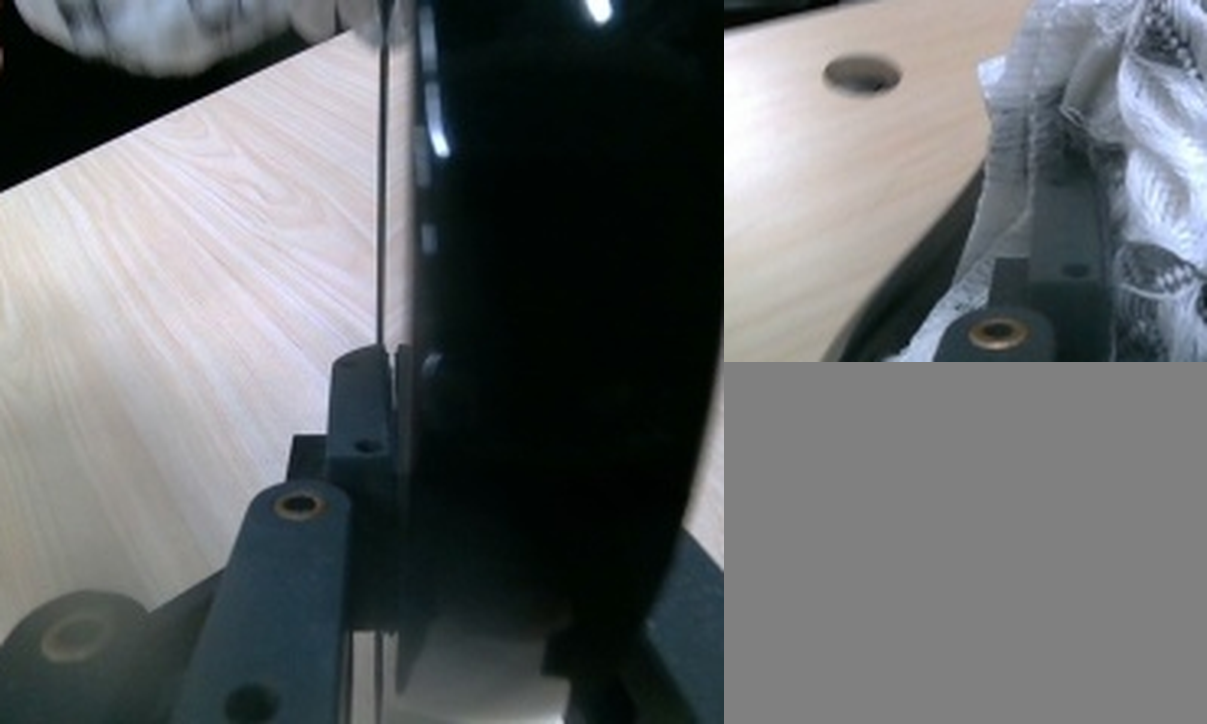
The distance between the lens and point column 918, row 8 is 56.2 centimeters.
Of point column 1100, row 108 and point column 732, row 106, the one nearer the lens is point column 1100, row 108.
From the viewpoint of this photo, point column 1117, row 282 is 8.3 centimeters away.
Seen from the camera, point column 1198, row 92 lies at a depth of 8.4 centimeters.
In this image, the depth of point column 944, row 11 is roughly 56.4 centimeters.
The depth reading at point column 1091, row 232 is 8.4 centimeters.
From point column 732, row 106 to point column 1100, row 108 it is 38.4 centimeters.
